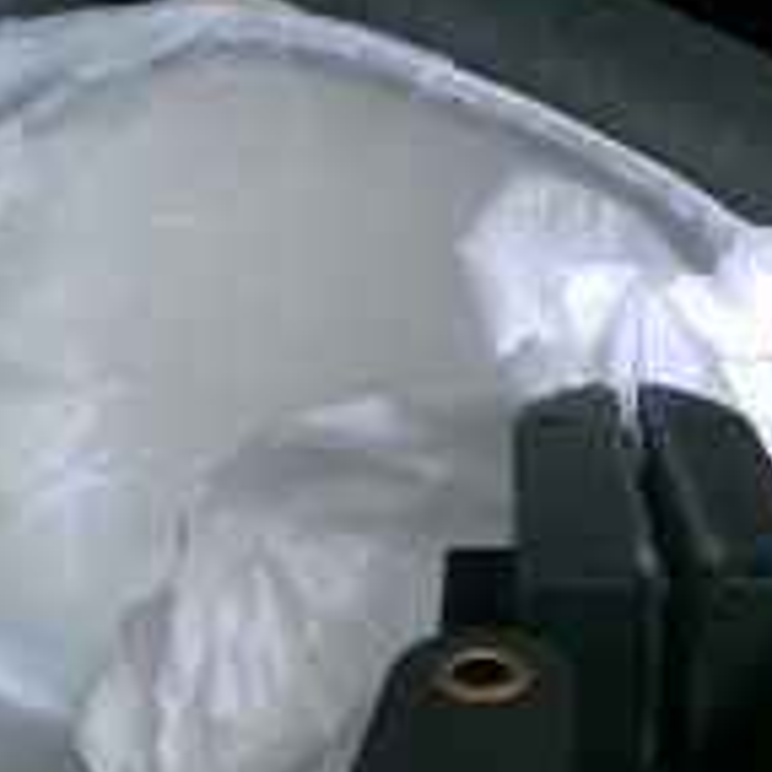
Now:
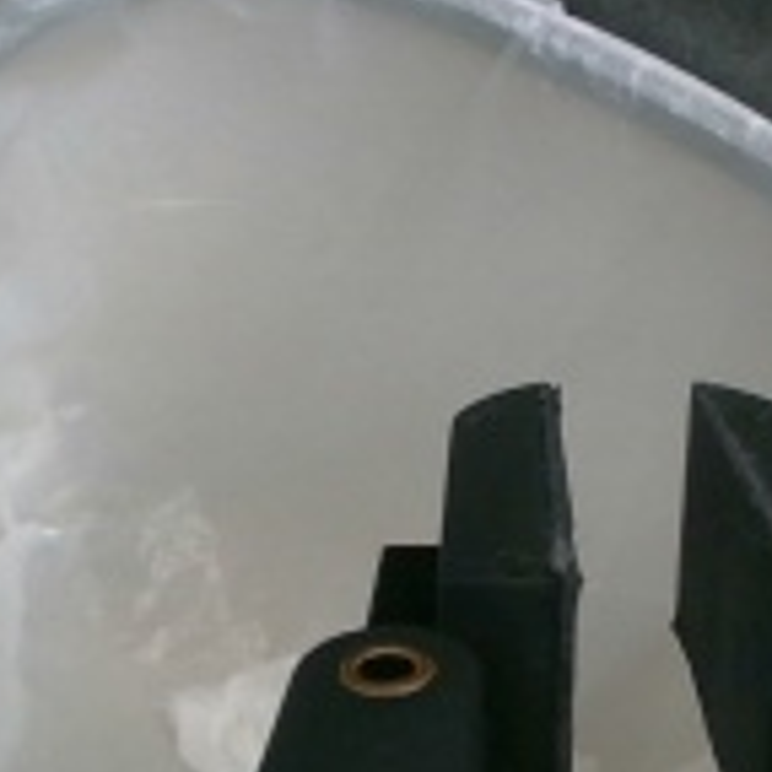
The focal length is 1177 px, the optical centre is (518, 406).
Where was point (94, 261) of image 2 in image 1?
[125, 267]
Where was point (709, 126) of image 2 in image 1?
[557, 139]
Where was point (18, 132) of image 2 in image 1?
[72, 166]
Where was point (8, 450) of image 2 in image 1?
[62, 414]
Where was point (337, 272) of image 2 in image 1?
[305, 270]
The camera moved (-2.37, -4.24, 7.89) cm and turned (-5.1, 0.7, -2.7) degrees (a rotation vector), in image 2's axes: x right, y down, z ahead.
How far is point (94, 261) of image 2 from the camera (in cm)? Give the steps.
Same point in image 1: (125, 267)
Lens distortion: small
With the camera's turn undone = (125, 267) rotated by (5.1, -0.7, 2.7) degrees = (112, 139)
Parallax in y = 139 - 261 = -122 px
Pixels from centre = 139 - 406 = -267 px
Depth = (focal length * move down - pixels from centre * move ahead) / parallax = (1177 * (-4.24) - (-267) * 7.89) / (-122) = (-4990.48 - (-2106.63)) / (-122) = -2883.85 / (-122) = 23.6 cm
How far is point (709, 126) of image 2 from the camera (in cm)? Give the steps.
Same point in image 1: (557, 139)
Lens distortion: small
With the camera's turn undone = (557, 139) rotated by (5.1, -0.7, 2.7) degrees = (559, 28)
Parallax in x = 559 - 709 = -150 px
Pixels from centre = 559 - 518 = 41 px
Depth = (focal length * move right - pixels from centre * move ahead) / parallax = (1177 * (-2.37) - 41 * 7.89) / (-150) = (-2789.49 - 323.49) / (-150) = -3112.98 / (-150) = 20.8 cm
